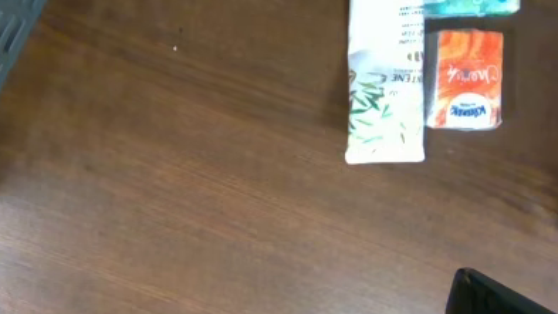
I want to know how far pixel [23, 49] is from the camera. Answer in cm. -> Around 34.9 centimetres.
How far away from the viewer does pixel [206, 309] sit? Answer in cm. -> I'd estimate 38.8 centimetres.
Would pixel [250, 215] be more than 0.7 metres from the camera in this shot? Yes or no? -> no
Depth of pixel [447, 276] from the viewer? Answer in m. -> Roughly 0.408 metres.
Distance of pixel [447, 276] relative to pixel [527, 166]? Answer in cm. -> About 11.2 centimetres.
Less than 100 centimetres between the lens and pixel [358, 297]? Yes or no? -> yes
